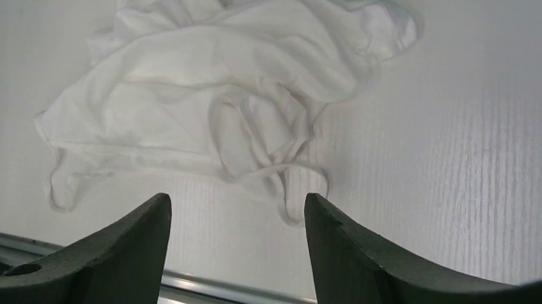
Compared with the jaws, is the cloth at (200,88) on the left or the right?
(A) right (B) left
Answer: B
Teleop check — nudging the hand 0.34 metres forward, would it still be short of the cloth at (200,88)?
(A) Yes (B) No
Answer: B
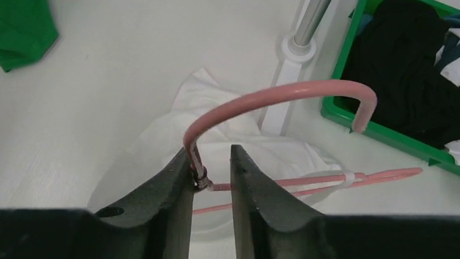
Compared with the jaws, is the dark garment at (391,59) on the left or the right?
(A) right (B) left
Answer: A
Teleop check — nudging the hand 0.4 metres forward, would it still be short of the dark garment at (391,59)?
(A) Yes (B) No
Answer: B
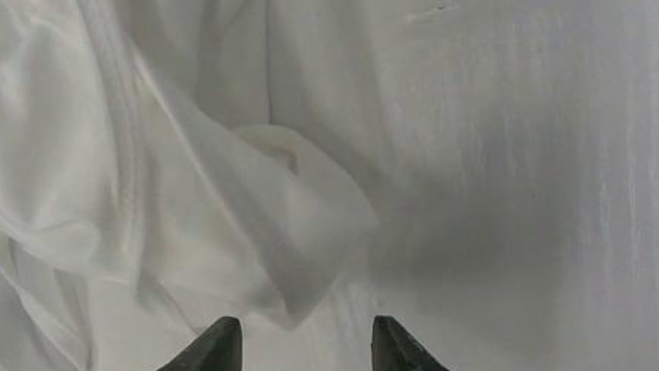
Compared with the jaws, is the fabric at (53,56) on the left or the right?
(A) right (B) left
Answer: B
